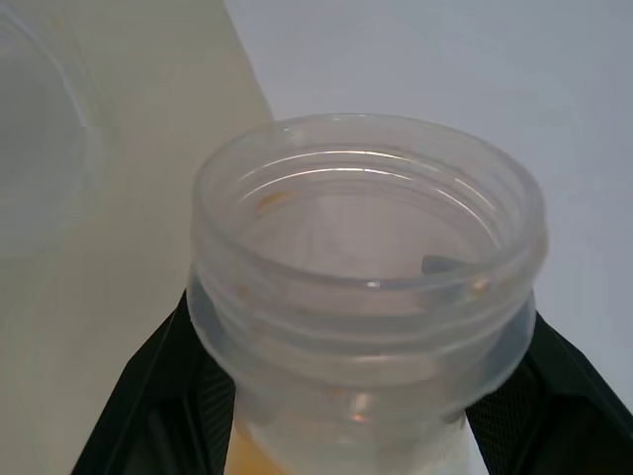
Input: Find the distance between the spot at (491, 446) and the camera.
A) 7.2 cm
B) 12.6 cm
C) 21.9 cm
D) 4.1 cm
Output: A)
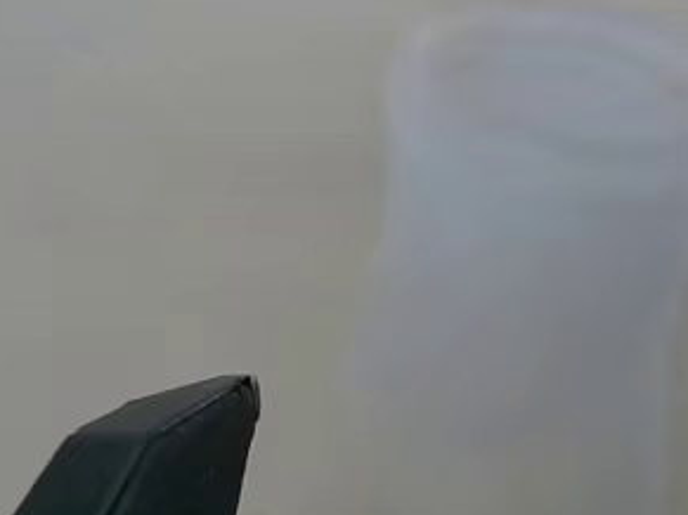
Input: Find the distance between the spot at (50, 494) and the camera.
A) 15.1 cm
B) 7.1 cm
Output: B)
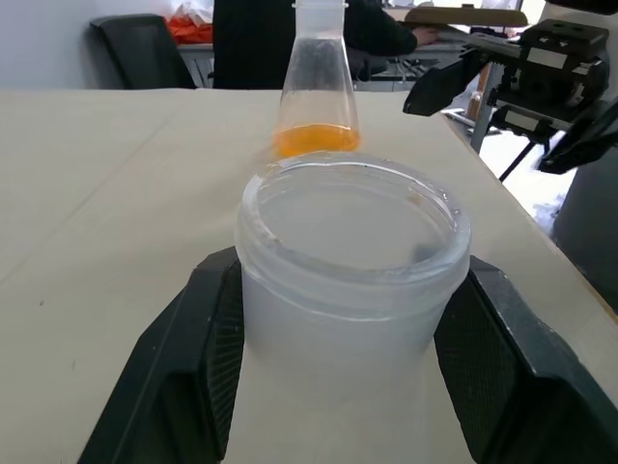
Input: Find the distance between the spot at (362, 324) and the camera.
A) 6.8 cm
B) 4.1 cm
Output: A)
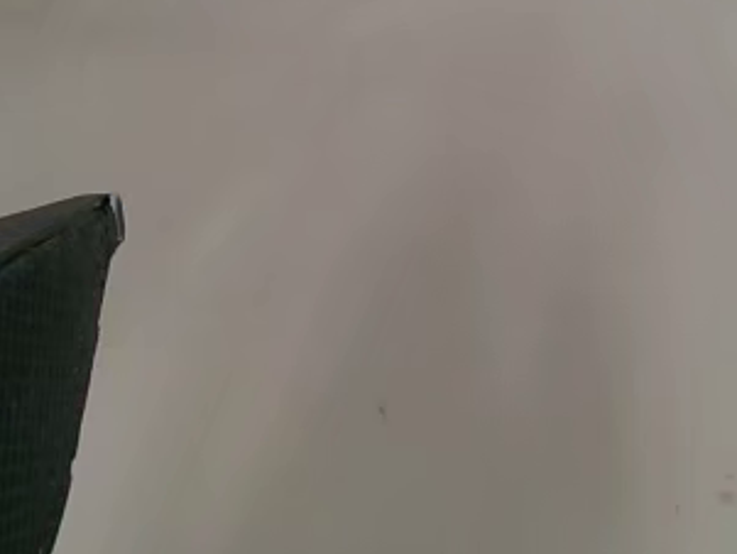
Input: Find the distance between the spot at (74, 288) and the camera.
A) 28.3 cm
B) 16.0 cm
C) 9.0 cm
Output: C)
